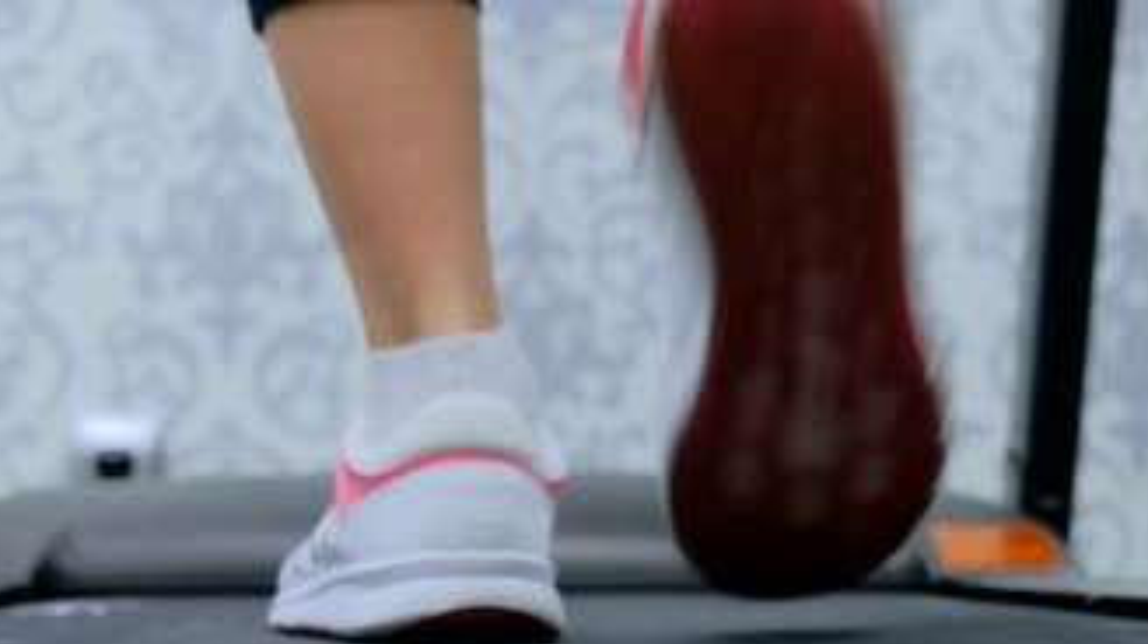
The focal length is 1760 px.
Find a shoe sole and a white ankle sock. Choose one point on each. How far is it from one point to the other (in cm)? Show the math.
Shoe sole: pixel (432, 607), depth ≈ 57.1 cm
White ankle sock: pixel (446, 376), depth ≈ 60.9 cm
Offset in the image plane ≈ 7.7 cm
Depth offset = 60.9 - 57.1 = 3.8 cm
Straight-line distance = √(offset in the image plane² + depth offset²) = √(7.7² + 3.8²) = 8.6 cm
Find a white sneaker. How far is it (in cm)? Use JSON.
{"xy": [435, 533], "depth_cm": 58.2}
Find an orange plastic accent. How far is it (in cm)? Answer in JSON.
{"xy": [995, 547], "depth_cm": 99.3}
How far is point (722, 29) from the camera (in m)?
0.521
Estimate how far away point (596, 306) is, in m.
1.326
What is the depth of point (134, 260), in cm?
131.9
